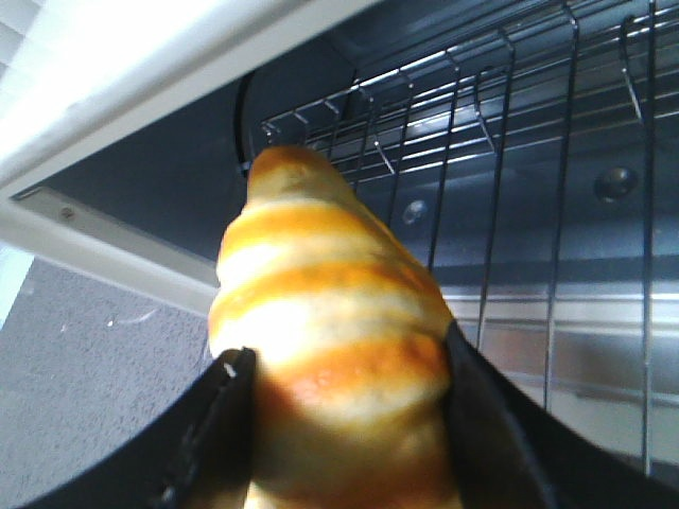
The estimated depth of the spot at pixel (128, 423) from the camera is 17 in.
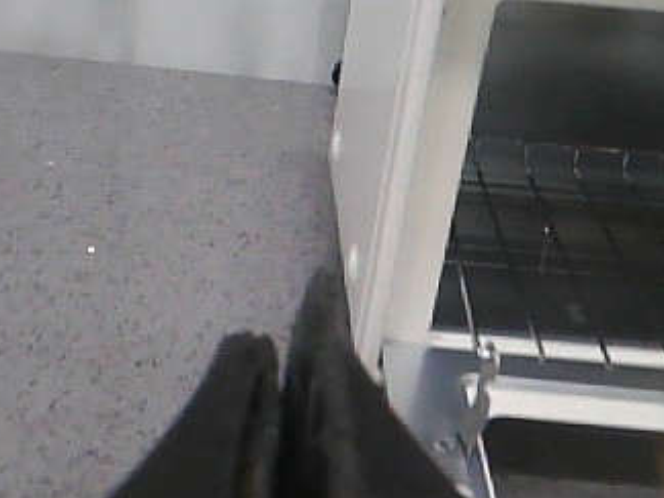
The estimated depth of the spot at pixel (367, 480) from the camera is 3 in.
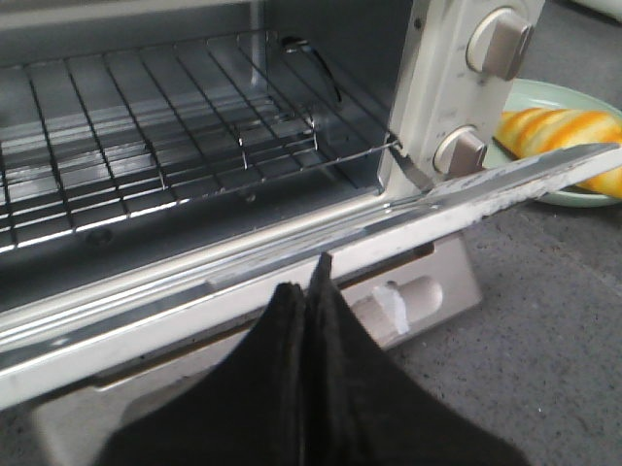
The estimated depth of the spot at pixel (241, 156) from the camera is 15 in.
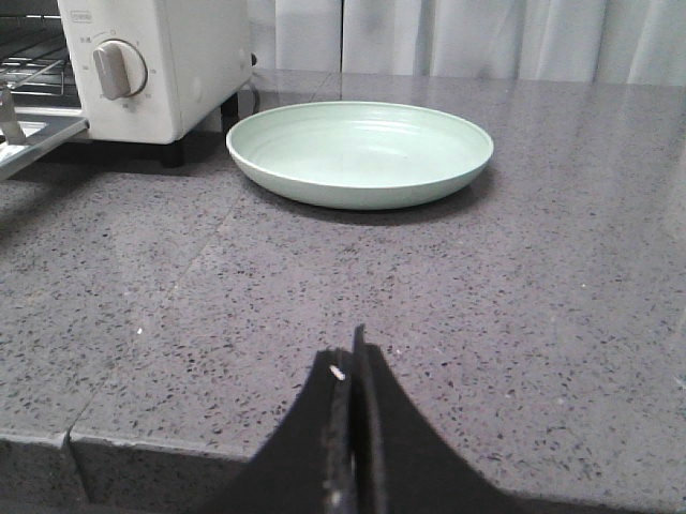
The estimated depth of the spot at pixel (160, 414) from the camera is 8 in.
